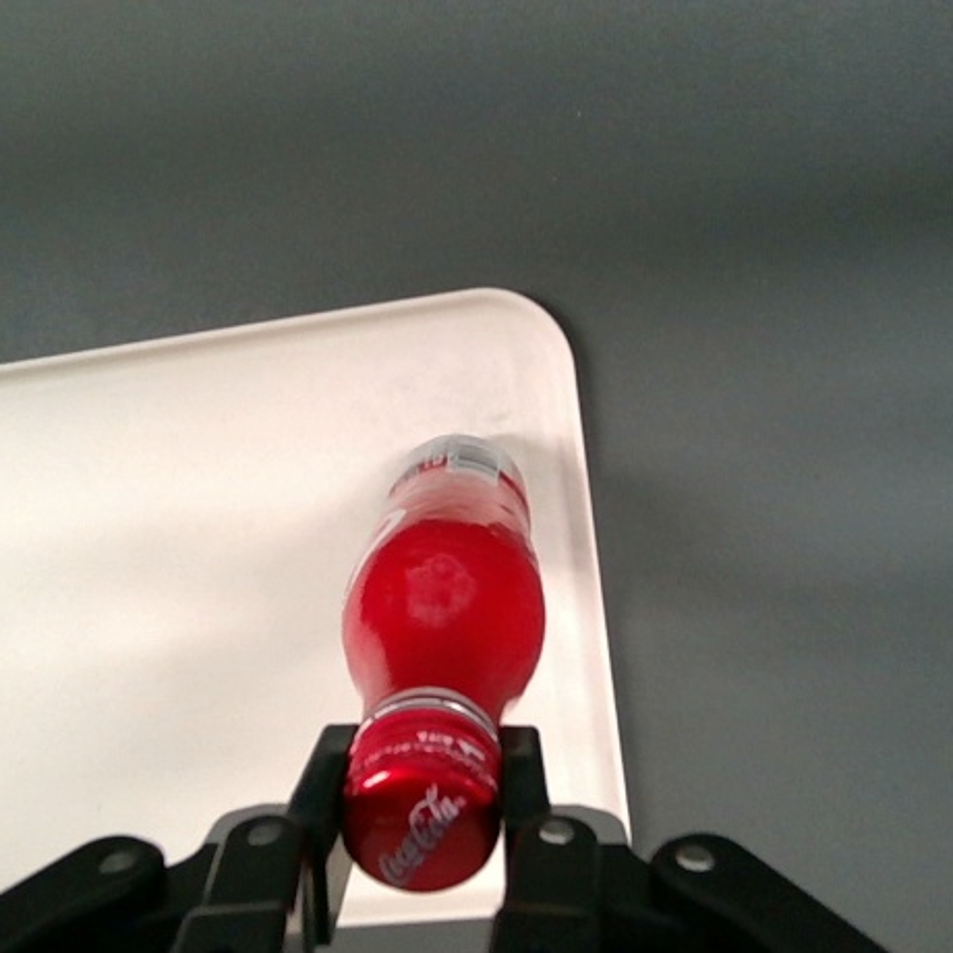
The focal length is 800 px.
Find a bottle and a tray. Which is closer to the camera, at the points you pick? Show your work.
Bottle: pixel (444, 620), depth ≈ 16.3 cm
Tray: pixel (75, 564), depth ≈ 34.6 cm
Comparison: 16.3 < 34.6
Answer: bottle
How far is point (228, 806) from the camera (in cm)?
35.8
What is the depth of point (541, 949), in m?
0.078
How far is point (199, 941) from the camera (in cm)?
8.0
